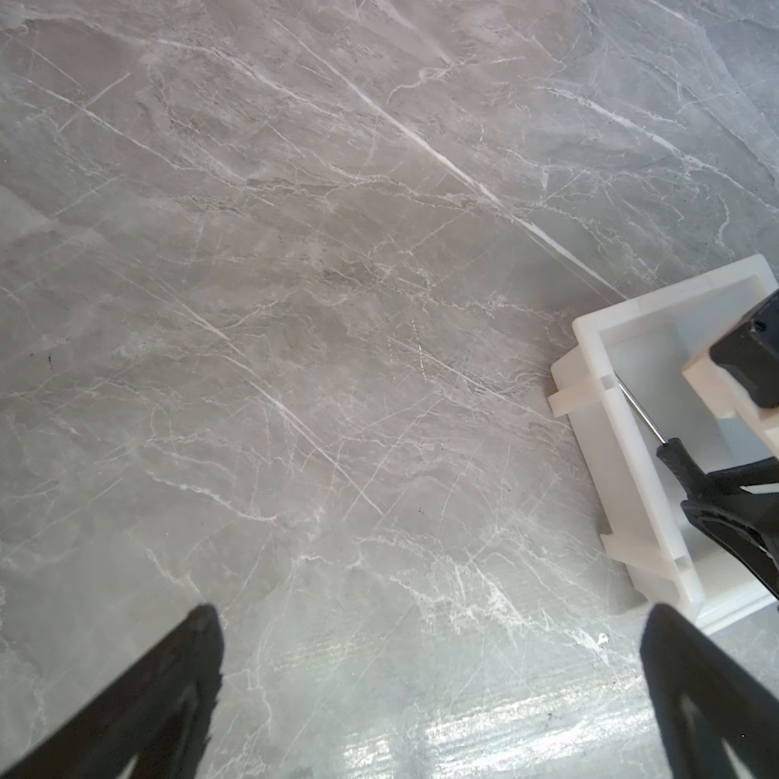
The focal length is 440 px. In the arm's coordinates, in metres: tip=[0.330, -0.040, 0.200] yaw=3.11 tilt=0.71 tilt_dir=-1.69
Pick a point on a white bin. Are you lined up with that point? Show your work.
White bin: pixel (665, 544)
Where the gripper would land if it went straight down: (413, 543)
Error right in the picture ≈ 0.123 m
Error up in the picture ≈ 0.004 m
Picture right, in the arm's axes = (cos(yaw), sin(yaw)) = (cos(3.11), sin(3.11)) = (-1.000, 0.032)
Picture up, in the arm's axes = (-sin(yaw), cos(yaw)) = (-0.032, -1.000)
Move = error right × picture right + error up × picture up = 0.123 × (-1.000, 0.032) + 0.004 × (-0.032, -1.000) = (-0.123, 0.000) m
Goal = tip + move = (0.330, -0.040) + (-0.123, 0.000) = (0.207, -0.040) m
Length of the move = √((-0.123)² + 0.000²) = 0.123 m
Lined up (within 0.02 m)? 0.123 ≥ 0.02, so no
